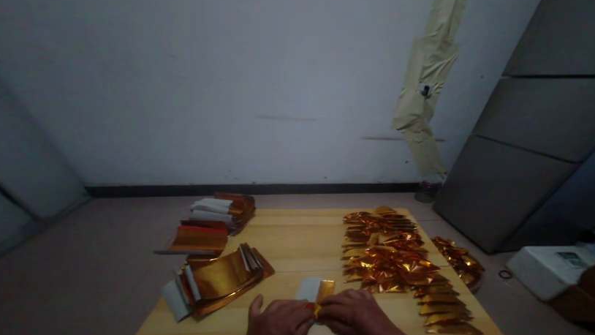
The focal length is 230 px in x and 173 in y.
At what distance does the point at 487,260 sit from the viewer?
105.2 cm

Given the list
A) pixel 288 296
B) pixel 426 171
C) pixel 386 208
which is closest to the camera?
pixel 288 296

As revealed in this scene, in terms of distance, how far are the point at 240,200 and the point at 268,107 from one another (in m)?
1.08

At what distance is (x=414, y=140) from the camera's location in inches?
63.85

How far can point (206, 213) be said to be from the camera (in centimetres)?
59.3

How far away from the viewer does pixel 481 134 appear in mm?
1130

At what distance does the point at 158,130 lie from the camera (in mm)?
1651

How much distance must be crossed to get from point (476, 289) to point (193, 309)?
1124 millimetres

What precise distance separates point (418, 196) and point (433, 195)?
11.7cm

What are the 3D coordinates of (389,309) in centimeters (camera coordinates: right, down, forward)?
(16.5, 34.5, 34.7)

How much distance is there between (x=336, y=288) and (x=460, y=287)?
26.0 cm

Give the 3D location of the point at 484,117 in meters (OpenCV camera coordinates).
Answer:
(0.965, -0.348, 1.136)

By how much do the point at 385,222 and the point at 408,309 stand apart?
0.30 metres

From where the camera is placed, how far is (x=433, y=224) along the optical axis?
4.438 ft

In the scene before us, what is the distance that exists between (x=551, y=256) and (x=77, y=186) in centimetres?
281.8

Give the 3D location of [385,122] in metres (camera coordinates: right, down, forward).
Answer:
(0.588, -0.393, 1.559)

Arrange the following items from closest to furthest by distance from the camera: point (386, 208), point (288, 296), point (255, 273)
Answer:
point (288, 296), point (255, 273), point (386, 208)

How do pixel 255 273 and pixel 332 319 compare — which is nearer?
pixel 332 319

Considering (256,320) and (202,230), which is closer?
(256,320)

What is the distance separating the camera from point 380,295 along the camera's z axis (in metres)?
0.38

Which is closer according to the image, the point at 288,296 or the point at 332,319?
the point at 332,319

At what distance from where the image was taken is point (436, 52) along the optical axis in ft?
4.46

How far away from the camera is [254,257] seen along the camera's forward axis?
0.46 m
